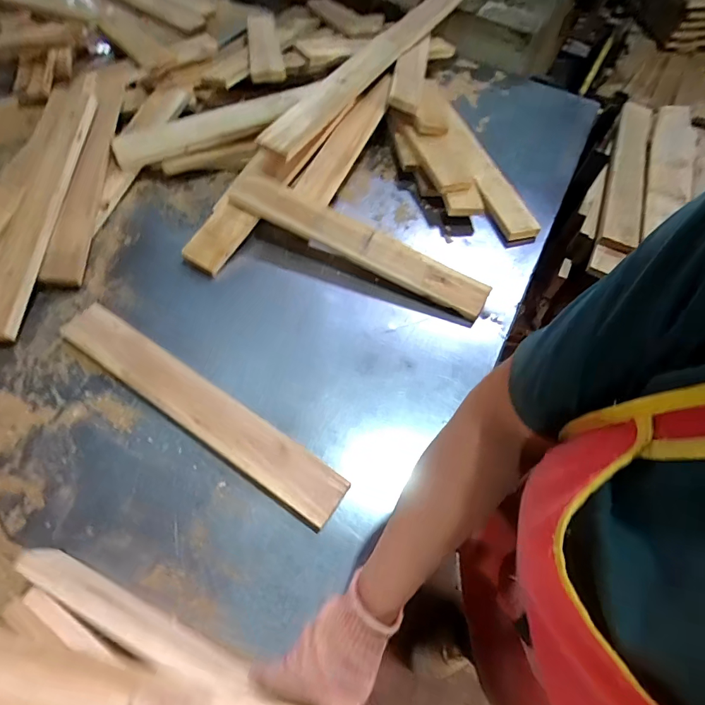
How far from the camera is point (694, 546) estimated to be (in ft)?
0.573

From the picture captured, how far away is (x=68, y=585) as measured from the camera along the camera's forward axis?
42.9 centimetres

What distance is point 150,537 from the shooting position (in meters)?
0.518

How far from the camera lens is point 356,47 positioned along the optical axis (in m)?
1.040

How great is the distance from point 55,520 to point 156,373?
0.723 feet

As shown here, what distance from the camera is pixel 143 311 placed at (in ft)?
2.310

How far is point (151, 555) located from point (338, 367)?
35.0 cm

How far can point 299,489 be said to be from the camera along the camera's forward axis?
54.3 cm

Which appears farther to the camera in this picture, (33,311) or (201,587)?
(33,311)

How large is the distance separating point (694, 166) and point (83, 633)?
138.3 cm

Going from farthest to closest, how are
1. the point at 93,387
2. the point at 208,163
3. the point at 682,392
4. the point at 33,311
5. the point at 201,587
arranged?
the point at 208,163 > the point at 33,311 > the point at 93,387 > the point at 201,587 > the point at 682,392

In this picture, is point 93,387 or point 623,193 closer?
point 93,387

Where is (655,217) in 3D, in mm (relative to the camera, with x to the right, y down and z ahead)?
(667, -297, 910)

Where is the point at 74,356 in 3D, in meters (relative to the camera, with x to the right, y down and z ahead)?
(-0.437, 0.006, 0.651)

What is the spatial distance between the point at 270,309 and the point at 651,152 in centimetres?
115.3

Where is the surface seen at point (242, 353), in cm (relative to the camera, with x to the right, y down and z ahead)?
(-17.6, 0.2, 66.1)

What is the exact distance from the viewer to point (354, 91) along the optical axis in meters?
0.859

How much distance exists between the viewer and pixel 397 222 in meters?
0.895

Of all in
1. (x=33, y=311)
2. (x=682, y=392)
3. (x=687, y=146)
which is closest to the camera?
(x=682, y=392)

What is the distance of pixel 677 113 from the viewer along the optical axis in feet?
3.627

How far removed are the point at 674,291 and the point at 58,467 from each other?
678 mm

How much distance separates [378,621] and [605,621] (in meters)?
0.226
